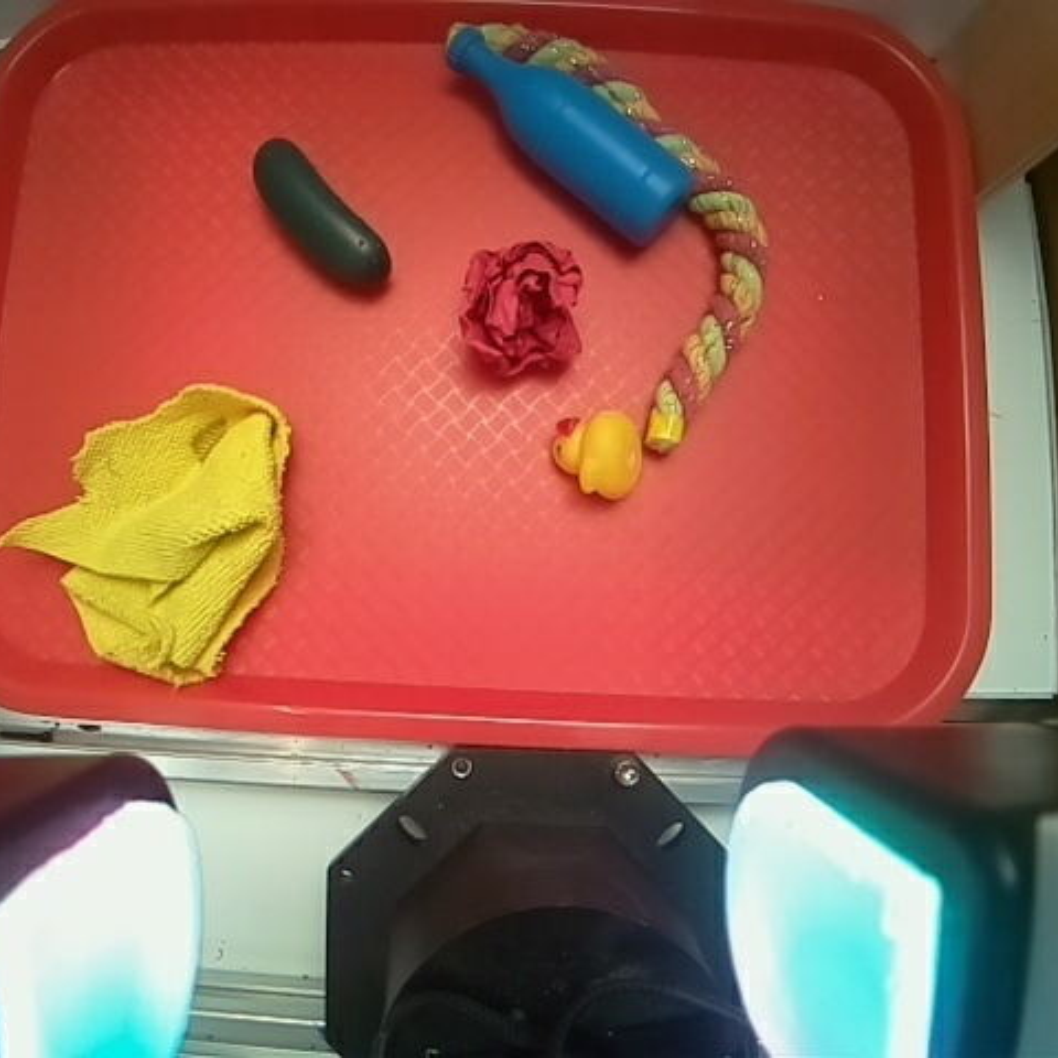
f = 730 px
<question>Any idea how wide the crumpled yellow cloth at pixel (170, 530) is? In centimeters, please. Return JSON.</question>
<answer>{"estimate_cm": 11.2}</answer>
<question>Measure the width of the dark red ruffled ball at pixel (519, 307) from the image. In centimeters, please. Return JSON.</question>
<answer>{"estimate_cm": 4.0}</answer>
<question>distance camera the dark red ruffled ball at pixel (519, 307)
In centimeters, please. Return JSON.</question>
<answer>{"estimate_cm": 24.7}</answer>
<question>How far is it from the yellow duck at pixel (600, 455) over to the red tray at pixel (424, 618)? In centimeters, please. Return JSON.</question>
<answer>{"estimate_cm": 8.9}</answer>
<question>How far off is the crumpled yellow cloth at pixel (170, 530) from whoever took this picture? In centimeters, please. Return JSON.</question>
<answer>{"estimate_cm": 25.7}</answer>
